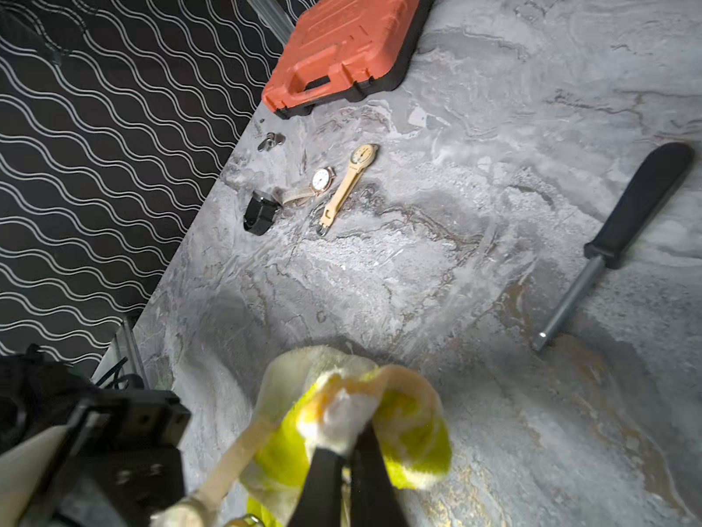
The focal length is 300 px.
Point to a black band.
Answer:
[259, 214]

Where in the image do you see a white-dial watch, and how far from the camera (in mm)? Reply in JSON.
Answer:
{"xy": [322, 179], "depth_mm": 389}

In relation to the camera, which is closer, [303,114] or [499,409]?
[499,409]

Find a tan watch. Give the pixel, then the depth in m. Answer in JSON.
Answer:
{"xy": [363, 154], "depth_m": 0.350}

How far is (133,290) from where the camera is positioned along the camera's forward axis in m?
0.660

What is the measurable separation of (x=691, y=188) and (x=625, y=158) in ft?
0.125

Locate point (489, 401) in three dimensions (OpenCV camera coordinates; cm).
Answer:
(9.1, 8.4, 19.7)

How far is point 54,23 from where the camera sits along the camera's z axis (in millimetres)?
472

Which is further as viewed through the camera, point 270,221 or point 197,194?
point 197,194

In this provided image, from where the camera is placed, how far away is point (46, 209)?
1.745 feet

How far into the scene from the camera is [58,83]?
49.6cm

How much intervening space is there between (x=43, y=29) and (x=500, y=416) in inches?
31.36

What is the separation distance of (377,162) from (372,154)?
0.010 meters

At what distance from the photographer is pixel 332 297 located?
313mm

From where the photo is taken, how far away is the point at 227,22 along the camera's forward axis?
0.639 meters

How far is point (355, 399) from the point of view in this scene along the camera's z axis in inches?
3.25

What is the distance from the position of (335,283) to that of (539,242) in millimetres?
188

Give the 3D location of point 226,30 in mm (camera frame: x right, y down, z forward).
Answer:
(-278, -483, 642)

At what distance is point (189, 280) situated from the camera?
21.28 inches

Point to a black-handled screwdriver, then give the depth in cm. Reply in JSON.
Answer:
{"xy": [638, 205], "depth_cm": 17.4}
